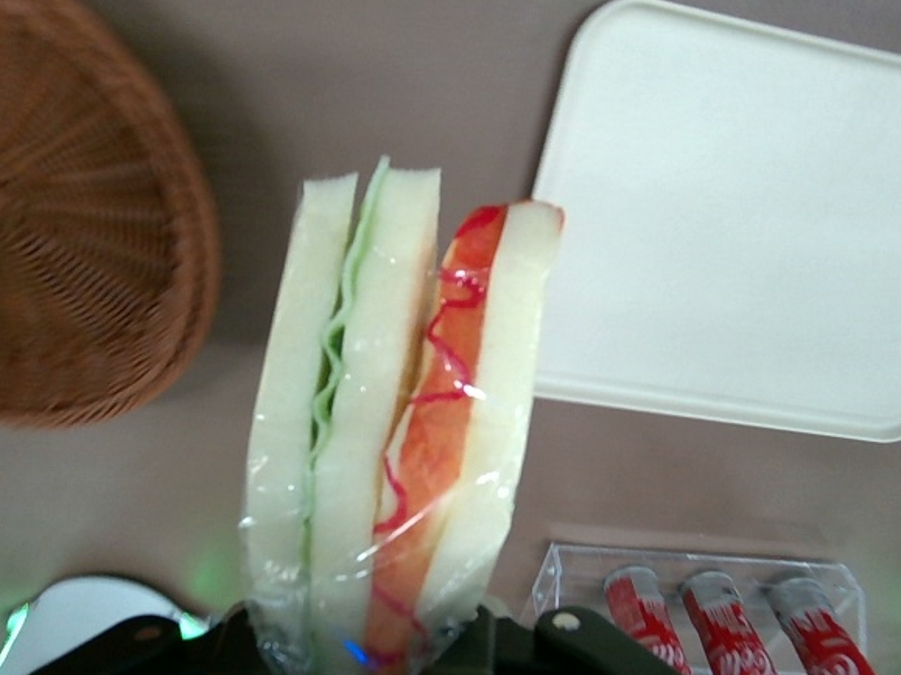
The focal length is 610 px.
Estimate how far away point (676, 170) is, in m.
0.379
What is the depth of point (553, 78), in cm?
35.1
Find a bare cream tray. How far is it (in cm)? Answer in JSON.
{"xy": [757, 210], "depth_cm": 39.6}
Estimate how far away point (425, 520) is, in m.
0.109
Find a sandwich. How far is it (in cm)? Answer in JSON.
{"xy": [391, 447], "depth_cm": 11.1}
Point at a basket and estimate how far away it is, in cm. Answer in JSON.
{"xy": [59, 227], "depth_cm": 37.2}
